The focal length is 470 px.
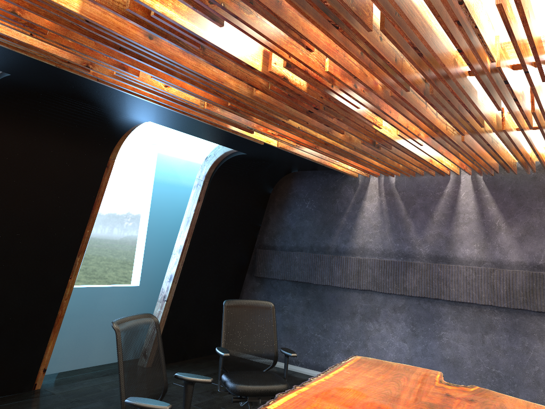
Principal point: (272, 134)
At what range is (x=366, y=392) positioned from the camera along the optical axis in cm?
334

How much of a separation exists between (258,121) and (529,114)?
91.5 inches

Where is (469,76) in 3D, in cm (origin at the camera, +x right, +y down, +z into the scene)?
(141, -42, 335)

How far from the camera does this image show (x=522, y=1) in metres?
2.14

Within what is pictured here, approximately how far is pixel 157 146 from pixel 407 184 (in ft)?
13.1

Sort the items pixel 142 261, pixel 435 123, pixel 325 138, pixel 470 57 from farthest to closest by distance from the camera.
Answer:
pixel 142 261 > pixel 325 138 > pixel 435 123 > pixel 470 57

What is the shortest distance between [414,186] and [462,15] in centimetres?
468

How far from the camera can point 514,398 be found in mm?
3504

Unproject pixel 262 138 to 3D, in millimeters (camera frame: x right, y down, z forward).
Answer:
(-116, 42, 5237)

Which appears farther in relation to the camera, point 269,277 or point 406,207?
point 269,277

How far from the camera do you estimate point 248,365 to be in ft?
15.2

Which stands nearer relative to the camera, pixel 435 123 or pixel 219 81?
pixel 219 81

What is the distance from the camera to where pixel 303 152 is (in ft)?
19.0

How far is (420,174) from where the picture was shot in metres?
6.43

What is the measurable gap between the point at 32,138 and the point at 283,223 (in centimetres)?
428

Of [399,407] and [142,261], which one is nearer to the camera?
[399,407]

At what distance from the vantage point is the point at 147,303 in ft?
23.8

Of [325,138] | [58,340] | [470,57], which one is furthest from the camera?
[58,340]

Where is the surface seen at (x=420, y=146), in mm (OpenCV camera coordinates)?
(1579, 131, 4973)

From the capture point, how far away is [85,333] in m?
6.38

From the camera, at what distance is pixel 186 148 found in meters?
8.19

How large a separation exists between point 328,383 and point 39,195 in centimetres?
344

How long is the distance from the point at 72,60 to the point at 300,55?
5.23 feet
